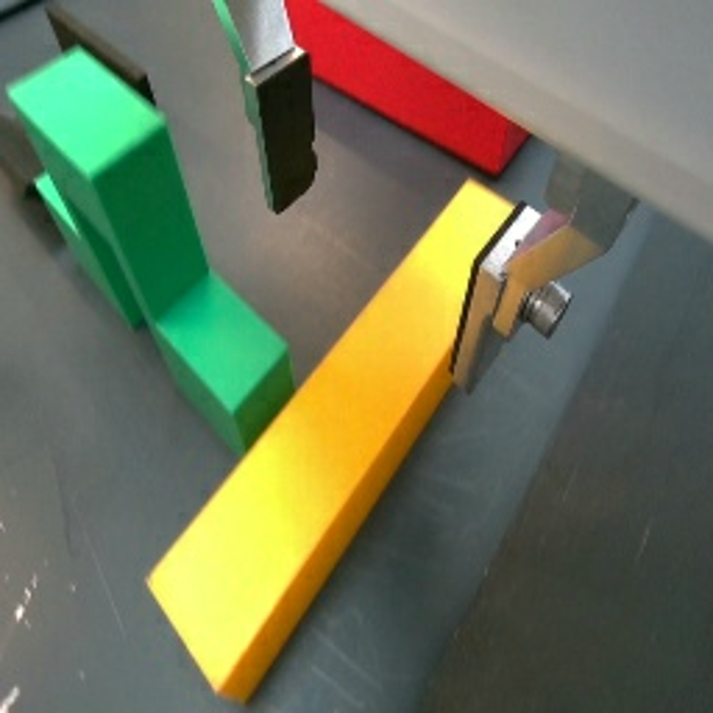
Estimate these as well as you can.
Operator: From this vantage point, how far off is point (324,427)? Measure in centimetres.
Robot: ~16.6 cm
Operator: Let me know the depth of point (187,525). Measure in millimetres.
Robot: ~189 mm
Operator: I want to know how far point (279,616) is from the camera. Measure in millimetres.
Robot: ~147 mm
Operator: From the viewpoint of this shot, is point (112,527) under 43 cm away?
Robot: Yes
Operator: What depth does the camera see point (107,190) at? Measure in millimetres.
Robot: ~143 mm
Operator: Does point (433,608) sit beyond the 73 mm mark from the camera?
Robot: Yes
